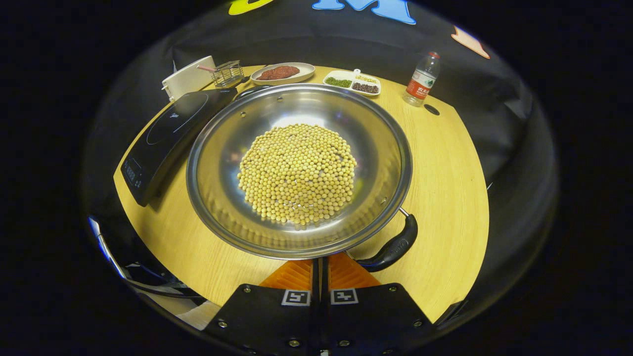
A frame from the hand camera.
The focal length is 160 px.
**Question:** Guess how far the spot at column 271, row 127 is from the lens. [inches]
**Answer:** 9.0in

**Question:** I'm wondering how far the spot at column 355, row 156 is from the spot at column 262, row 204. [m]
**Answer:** 0.138m

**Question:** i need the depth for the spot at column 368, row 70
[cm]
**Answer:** 42.1cm

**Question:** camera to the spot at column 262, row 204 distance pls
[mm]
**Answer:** 181mm

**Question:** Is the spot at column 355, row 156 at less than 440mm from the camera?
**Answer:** yes

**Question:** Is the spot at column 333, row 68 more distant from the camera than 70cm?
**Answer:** no

